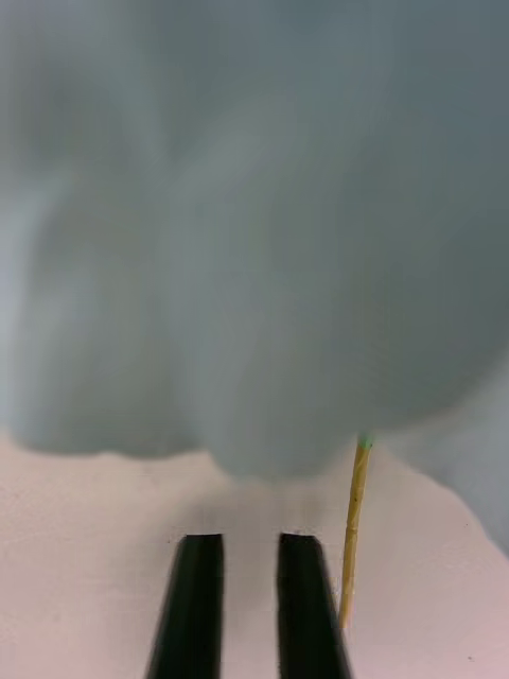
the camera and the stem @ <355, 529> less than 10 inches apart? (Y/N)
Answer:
Y
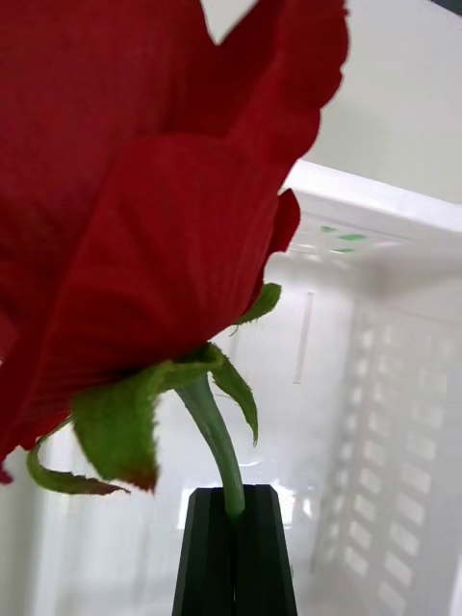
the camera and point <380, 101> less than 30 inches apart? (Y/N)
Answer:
Y
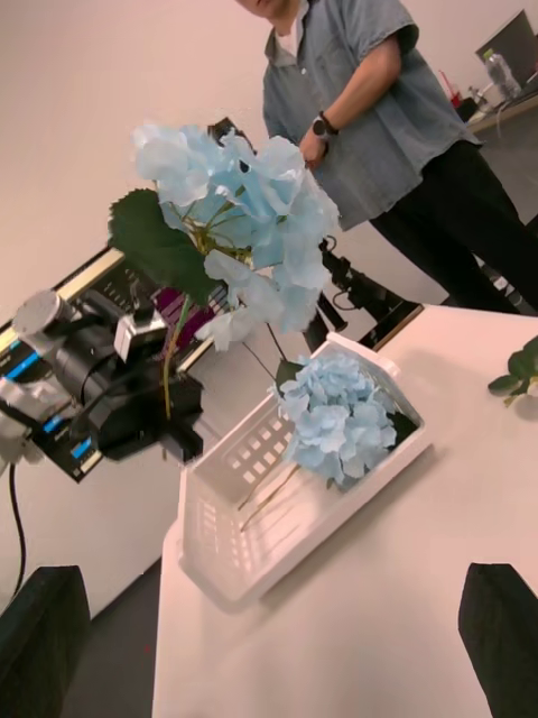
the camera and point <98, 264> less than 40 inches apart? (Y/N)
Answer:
N
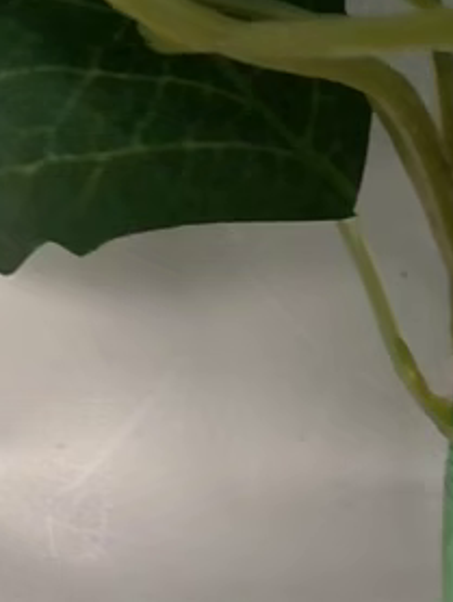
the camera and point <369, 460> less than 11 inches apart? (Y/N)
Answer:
Y
